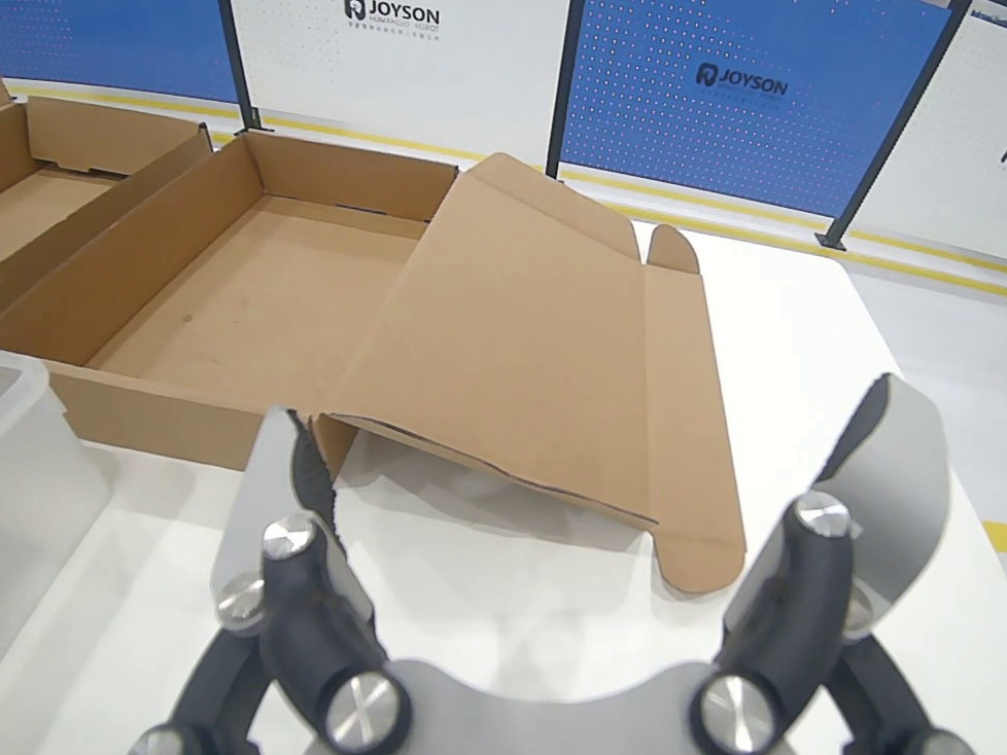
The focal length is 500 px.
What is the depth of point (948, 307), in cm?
220.9
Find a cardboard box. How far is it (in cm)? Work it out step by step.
Pixel: (508, 336)
Edge pixels: (89, 244), (722, 405)
Apparent span = √((722 − 89)² + (405 − 244)²) = 653 px
Physical span ≈ 48.2 cm
Distance = focal length × physical span / apparent span = 500 × 48.2 / 653 = 36.9 cm
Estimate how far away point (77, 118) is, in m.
0.450
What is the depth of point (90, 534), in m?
0.256
